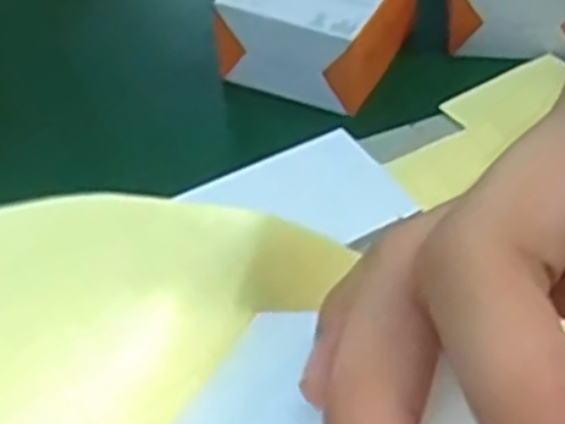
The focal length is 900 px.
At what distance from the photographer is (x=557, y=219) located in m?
0.129

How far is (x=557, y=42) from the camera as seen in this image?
0.613 m

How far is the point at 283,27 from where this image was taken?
569 mm

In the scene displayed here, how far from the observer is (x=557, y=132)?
131 millimetres

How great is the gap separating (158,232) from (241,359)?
0.035 meters

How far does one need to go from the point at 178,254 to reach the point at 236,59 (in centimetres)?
43.2

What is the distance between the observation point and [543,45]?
0.619 meters

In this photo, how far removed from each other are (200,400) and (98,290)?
0.102 feet

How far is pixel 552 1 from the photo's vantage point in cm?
59.3

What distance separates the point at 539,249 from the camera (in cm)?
12.7

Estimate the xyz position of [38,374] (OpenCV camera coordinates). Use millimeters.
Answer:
(-42, 28, 165)

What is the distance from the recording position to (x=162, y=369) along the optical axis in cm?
16.8

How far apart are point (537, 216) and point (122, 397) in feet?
0.262

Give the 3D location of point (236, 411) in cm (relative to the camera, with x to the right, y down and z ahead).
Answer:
(-0.8, 3.5, 16.1)

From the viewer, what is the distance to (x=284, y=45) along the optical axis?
578 mm

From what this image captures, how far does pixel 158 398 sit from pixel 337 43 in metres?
0.419

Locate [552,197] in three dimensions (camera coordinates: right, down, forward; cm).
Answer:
(4.0, -0.2, 12.9)
